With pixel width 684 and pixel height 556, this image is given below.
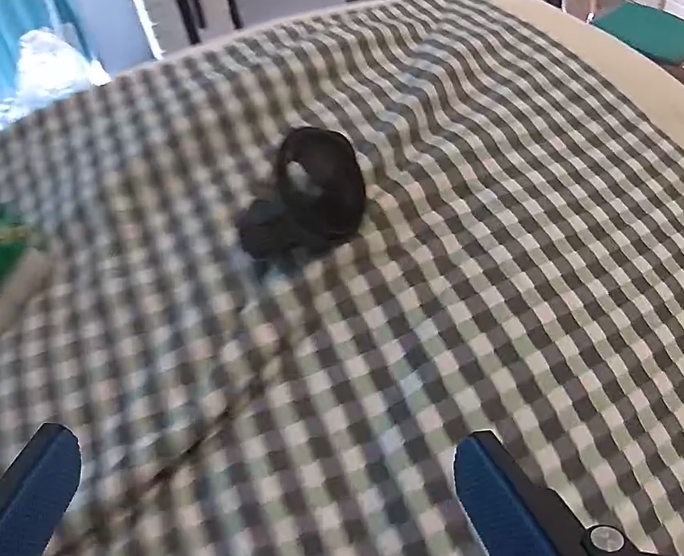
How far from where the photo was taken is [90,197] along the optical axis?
28.7 centimetres

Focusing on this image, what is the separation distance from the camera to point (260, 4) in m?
1.482

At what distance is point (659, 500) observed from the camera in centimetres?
16.4

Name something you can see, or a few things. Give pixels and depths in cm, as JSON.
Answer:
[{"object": "small black fan", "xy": [310, 195], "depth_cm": 23.8}, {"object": "checked cloth", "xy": [512, 316], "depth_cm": 22.6}]

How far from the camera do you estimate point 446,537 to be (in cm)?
17.3

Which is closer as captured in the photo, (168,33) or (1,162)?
(1,162)

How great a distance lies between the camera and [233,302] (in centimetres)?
25.0

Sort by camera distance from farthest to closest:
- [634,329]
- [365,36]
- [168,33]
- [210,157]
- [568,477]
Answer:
1. [168,33]
2. [365,36]
3. [210,157]
4. [634,329]
5. [568,477]

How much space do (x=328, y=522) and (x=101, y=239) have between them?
21.1cm

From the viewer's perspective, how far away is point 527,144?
0.297 meters

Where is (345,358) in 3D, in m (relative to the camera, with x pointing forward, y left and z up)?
(0.227, -0.002, -0.037)

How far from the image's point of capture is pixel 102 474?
0.632 feet

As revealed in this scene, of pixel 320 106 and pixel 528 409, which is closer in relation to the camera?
pixel 528 409

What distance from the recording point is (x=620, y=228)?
25.3 centimetres

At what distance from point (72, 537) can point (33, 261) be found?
0.174 metres

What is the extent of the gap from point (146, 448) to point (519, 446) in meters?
0.161

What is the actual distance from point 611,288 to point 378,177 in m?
0.146

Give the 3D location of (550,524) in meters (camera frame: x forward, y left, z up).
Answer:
(0.074, -0.038, -0.042)
